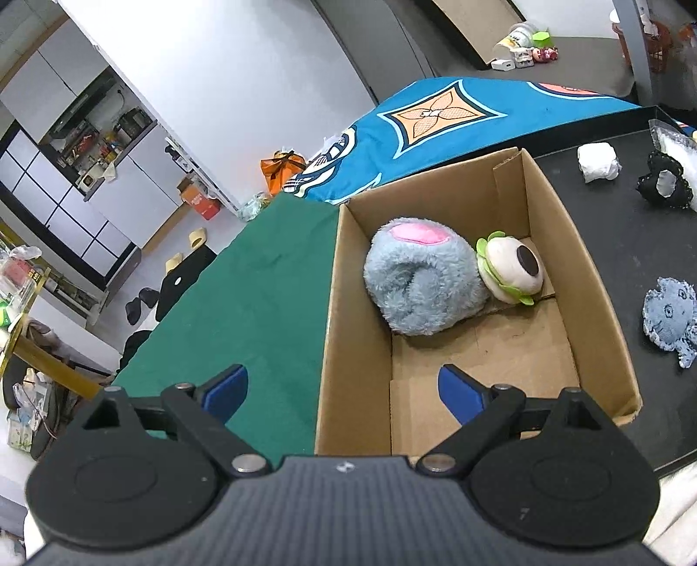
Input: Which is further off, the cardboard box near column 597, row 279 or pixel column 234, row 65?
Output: Pixel column 234, row 65.
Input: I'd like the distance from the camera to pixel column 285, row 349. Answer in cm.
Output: 35 centimetres.
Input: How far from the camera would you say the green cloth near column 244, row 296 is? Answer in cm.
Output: 45 centimetres.
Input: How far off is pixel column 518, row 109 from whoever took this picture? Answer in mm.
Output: 372 millimetres.
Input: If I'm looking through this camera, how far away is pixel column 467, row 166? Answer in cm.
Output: 22 centimetres.
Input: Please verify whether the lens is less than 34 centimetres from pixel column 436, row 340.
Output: Yes.
